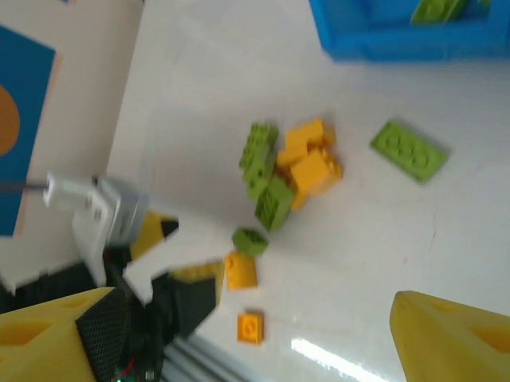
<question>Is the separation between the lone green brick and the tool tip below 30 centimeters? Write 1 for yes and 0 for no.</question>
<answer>1</answer>
